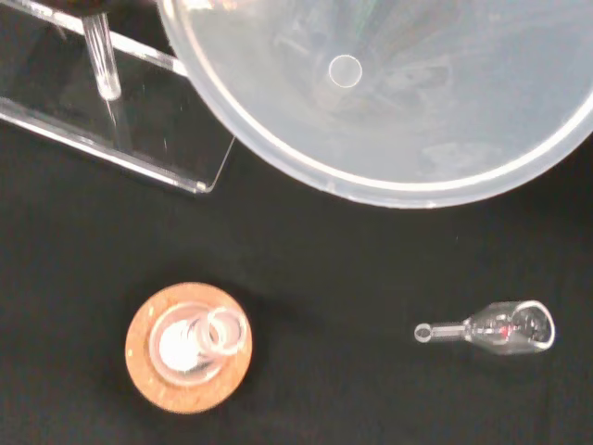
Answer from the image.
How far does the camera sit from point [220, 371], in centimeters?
about 36.0 centimeters
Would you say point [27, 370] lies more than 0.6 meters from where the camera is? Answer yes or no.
no
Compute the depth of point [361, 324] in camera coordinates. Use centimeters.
about 41.0 centimeters
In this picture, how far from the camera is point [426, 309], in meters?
about 0.423 meters
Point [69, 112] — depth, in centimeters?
about 42.3 centimeters
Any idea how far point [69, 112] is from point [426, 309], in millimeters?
about 303 millimeters
